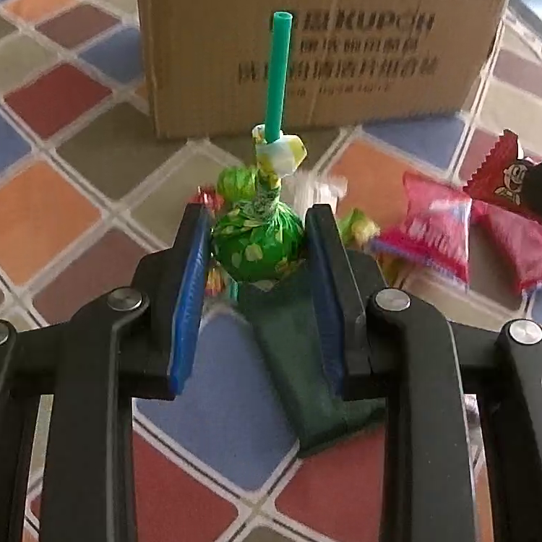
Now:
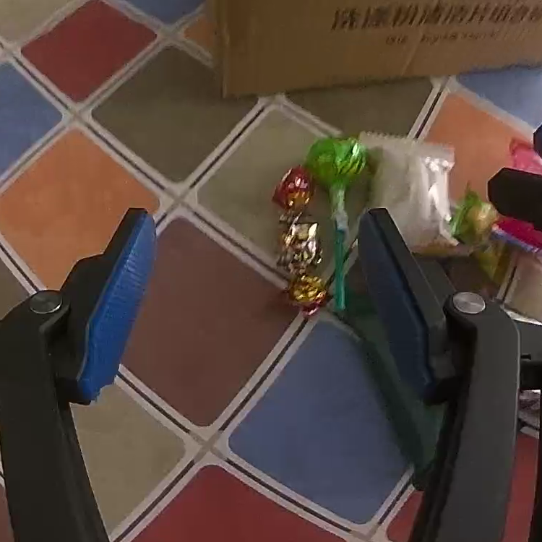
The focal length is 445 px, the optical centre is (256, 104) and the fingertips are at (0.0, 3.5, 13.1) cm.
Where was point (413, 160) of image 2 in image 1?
[301, 184]
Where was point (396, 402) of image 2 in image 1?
[283, 382]
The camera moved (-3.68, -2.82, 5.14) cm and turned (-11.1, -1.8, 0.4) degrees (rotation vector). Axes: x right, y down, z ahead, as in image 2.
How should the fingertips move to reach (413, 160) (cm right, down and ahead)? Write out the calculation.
Match in image 1: (301, 184)
Lens distortion: too large to triangulate
Estimated depth: about 18.5 cm
Right of the camera: about 6.8 cm
Down from the camera: about 2.4 cm
Offset = (right, down, depth) - fingertips = (6.8, 2.4, 18.5) - (0.0, 3.5, 13.1) = (6.8, -1.1, 5.4) cm
Between the fingers? no
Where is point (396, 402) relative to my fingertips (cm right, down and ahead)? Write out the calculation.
Match in image 1: (283, 382)
Lens distortion: too large to triangulate
Estimated depth: about 13.7 cm
Right of the camera: about 5.4 cm
Down from the camera: about 11.4 cm
Offset = (right, down, depth) - fingertips = (5.4, 11.4, 13.7) - (0.0, 3.5, 13.1) = (5.4, 7.9, 0.6) cm
Between the fingers? no
